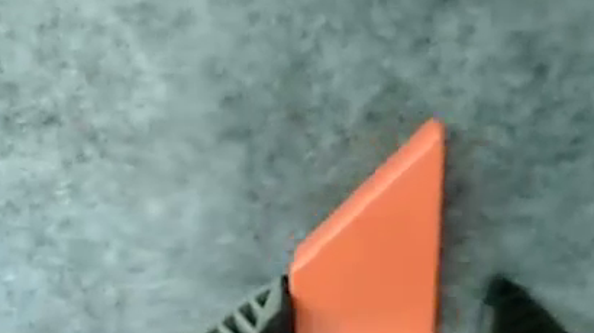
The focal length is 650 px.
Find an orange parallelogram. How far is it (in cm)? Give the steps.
Position in the image: (367, 294)
Edge pixels: (294, 304), (438, 309)
Apparent span = sqrt((438 - 294)^2 + (309 - 304)^2) = 144 px
Real span ≈ 2.5 cm
Depth = focal length * real span / apparent span = 650 * 2.5 / 144 = 11.3 cm
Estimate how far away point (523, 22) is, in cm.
10.3
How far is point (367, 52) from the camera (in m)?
0.105
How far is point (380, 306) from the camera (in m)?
0.112
